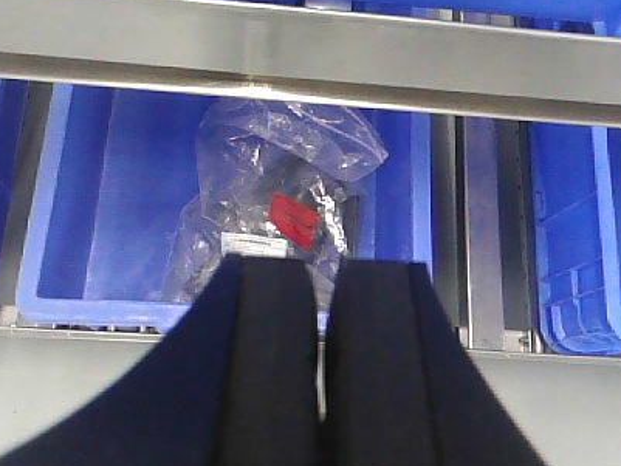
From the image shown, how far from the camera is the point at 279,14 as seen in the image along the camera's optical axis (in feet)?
0.985

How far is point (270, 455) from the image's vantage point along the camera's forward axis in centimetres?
8.1

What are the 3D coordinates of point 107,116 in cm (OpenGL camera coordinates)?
(-22.8, 13.0, -85.3)

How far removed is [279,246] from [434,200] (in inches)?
9.15

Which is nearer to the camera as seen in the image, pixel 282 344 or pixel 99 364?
pixel 282 344

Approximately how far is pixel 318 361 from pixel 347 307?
1.1 cm

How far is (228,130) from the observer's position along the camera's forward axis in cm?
81.3

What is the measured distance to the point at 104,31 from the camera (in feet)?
1.081

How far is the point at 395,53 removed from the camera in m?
0.323

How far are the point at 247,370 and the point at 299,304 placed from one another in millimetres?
16

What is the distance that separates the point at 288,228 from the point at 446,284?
21.9 centimetres

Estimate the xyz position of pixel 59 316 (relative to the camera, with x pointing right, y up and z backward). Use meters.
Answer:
(-0.220, -0.072, -0.688)

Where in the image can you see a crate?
(107,209)

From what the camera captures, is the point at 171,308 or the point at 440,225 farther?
the point at 440,225

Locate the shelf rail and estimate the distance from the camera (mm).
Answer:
(322, 56), 331 mm

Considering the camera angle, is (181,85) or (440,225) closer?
(181,85)

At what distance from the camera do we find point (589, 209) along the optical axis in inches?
30.11

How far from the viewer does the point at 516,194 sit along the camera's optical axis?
936 millimetres

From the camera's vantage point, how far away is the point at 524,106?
38.0cm
